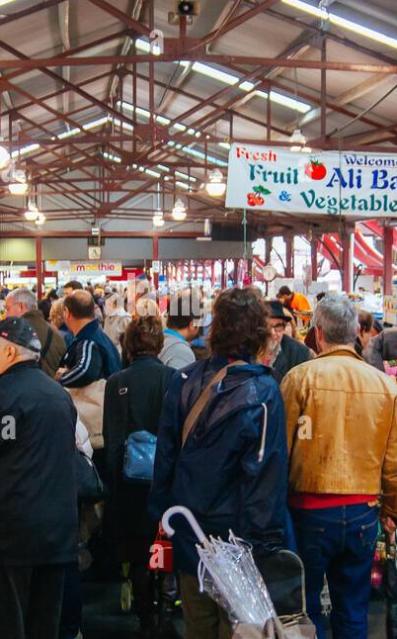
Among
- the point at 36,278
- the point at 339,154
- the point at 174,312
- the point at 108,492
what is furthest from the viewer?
the point at 36,278

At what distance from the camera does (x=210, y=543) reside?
3505 mm

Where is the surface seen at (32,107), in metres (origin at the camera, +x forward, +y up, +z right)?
(20.25, 4.51, -3.55)

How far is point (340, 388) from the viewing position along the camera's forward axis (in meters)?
3.98

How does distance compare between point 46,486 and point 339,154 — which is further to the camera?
point 339,154

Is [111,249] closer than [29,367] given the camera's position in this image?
No

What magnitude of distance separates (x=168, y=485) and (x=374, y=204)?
21.3ft

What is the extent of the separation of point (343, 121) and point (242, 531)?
14660mm

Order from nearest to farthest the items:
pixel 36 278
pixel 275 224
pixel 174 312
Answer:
pixel 174 312
pixel 275 224
pixel 36 278

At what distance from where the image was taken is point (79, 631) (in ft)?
17.0

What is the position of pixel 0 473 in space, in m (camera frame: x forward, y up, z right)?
(3.90, -0.64, -0.82)

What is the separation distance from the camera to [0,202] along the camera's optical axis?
30.9 metres

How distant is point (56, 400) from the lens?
3.99 meters

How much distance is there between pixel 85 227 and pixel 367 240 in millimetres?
10405

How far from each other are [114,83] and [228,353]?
1801 centimetres

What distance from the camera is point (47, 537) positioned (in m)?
3.92

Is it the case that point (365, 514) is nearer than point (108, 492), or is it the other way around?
point (365, 514)

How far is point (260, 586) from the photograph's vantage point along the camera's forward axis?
3418 millimetres

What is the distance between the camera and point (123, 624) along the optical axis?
545 cm

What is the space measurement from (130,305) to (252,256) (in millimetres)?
16906

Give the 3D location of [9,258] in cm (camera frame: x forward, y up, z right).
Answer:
(3503, 224, -701)

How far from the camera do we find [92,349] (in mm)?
5647

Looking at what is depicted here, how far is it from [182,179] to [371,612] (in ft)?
61.2
